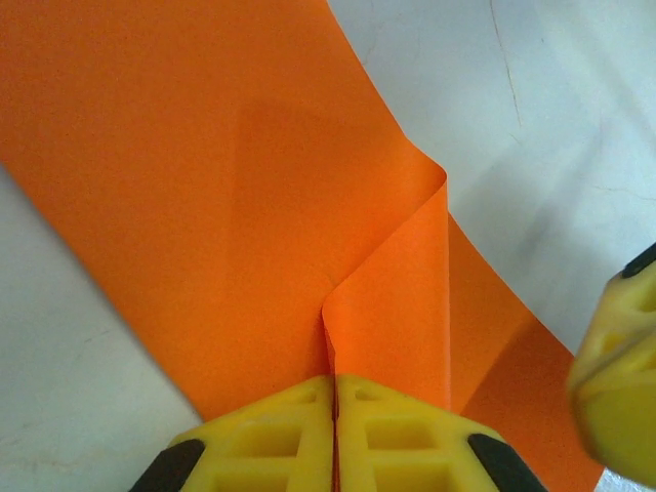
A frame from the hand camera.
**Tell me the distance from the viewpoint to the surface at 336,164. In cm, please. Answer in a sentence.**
The z-distance from the camera to the surface at 336,164 is 11.5 cm.

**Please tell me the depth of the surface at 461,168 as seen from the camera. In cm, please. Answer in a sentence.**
The z-distance from the camera to the surface at 461,168 is 14.8 cm.

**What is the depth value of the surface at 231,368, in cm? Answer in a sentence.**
The surface at 231,368 has a depth from the camera of 8.8 cm.

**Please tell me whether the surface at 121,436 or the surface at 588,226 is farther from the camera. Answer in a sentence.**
In terms of distance to the camera, between the surface at 121,436 and the surface at 588,226 the larger belongs to the surface at 588,226.

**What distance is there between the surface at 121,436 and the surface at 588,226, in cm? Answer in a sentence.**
The actual distance between the surface at 121,436 and the surface at 588,226 is close to 21.1 cm.

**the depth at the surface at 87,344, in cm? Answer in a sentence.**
From where the picture was taken, the surface at 87,344 is about 7.5 cm away.

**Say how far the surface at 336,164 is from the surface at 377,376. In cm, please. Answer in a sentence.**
Between the surface at 336,164 and the surface at 377,376, the distance is 6.0 cm.

